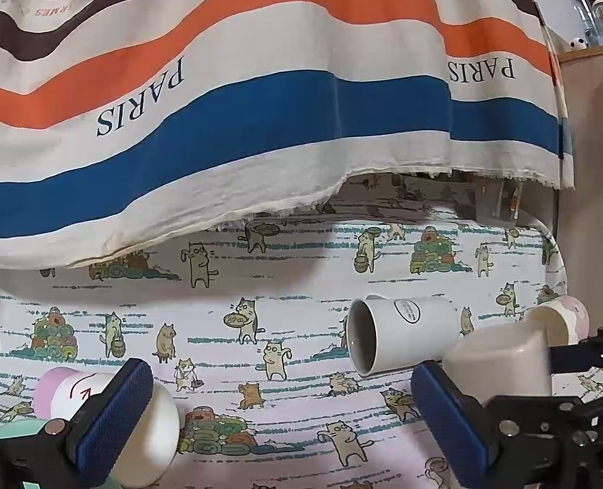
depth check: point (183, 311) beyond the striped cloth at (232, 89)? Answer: yes
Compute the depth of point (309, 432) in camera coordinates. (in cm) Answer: 21.5 cm
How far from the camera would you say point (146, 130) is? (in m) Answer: 0.244 m
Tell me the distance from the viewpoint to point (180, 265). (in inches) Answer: 12.5 in
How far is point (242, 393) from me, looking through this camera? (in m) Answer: 0.266 m
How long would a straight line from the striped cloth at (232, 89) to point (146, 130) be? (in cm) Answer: 9.4 cm
